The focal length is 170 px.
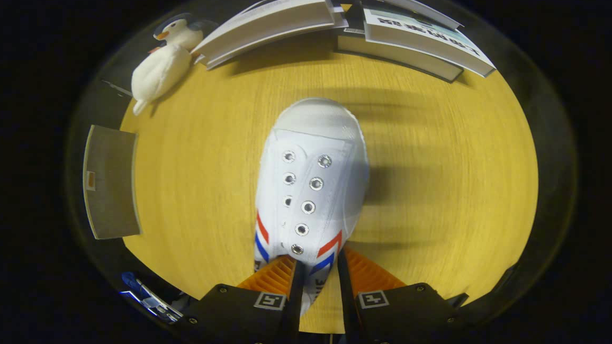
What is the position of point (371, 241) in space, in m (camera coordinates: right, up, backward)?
(0.063, -0.078, -0.148)

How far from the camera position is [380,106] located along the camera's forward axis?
15.4 cm

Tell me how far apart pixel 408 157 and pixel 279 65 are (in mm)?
203

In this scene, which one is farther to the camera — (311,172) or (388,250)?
(388,250)

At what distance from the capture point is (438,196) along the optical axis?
0.14 metres

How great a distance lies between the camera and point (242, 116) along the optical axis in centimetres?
19.1

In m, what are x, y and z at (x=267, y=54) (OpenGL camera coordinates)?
(-0.062, 0.199, -0.195)

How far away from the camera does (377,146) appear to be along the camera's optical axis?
15.3 cm

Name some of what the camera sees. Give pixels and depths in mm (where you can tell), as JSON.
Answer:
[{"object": "white sneaker", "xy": [310, 195], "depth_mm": 111}, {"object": "books", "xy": [348, 31]}]

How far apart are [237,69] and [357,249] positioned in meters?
0.31

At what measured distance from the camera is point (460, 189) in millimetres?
128

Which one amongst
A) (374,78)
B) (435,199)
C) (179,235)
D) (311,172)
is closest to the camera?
(311,172)

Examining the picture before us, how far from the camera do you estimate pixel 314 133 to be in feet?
0.37

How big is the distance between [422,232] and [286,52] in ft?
1.00

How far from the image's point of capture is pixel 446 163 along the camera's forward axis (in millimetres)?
134

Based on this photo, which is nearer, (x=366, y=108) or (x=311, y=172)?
(x=311, y=172)

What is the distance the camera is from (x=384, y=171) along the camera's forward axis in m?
0.15

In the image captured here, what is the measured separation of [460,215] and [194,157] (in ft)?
1.12
